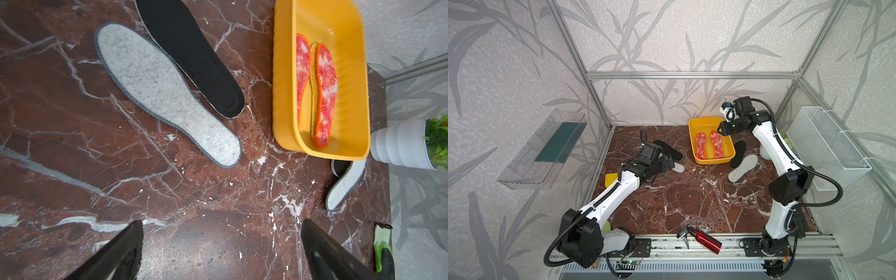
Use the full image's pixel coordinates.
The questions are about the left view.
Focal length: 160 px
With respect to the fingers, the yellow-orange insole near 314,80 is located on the right.
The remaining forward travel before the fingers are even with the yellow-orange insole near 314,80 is 327 millimeters.
